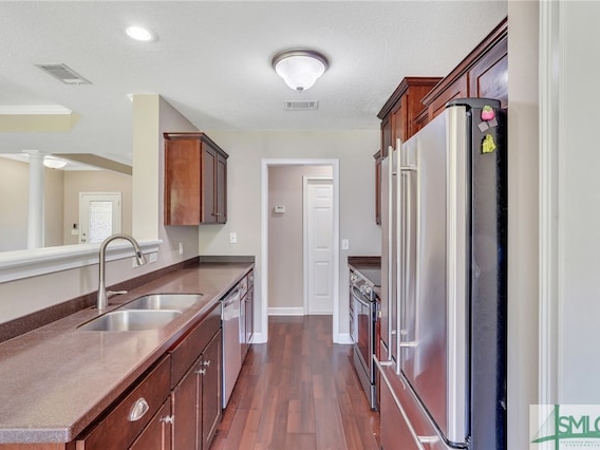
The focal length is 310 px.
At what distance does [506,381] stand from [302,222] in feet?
12.8

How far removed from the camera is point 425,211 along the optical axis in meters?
1.12

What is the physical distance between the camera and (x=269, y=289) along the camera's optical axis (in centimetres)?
481

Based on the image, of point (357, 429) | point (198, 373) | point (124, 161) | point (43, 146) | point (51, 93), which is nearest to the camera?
point (198, 373)

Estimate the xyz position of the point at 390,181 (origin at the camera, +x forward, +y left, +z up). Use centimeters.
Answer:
(146, -43, 21)

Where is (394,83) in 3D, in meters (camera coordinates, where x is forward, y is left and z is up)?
(2.40, -0.74, 1.10)

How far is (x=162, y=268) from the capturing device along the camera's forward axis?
8.94 ft

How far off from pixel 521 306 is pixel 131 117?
3647 mm

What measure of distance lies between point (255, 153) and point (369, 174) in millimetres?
1376

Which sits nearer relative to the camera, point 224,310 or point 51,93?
point 224,310

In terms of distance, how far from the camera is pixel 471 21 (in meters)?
1.66

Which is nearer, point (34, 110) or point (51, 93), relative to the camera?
point (51, 93)

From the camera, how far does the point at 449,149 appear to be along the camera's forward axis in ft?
3.20

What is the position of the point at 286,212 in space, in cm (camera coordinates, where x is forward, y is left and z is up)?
(480, 21, 19)

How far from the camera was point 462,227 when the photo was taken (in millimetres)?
957

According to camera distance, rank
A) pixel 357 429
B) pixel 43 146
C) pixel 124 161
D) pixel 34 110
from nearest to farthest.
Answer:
1. pixel 357 429
2. pixel 34 110
3. pixel 43 146
4. pixel 124 161

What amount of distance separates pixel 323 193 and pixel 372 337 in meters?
2.84

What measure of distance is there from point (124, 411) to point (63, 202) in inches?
294

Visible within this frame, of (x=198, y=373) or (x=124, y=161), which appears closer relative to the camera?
(x=198, y=373)

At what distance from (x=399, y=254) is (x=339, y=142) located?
254 centimetres

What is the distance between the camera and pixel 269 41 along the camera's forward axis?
72.1 inches

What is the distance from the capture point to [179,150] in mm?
2793

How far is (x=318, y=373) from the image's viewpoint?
2.85 meters
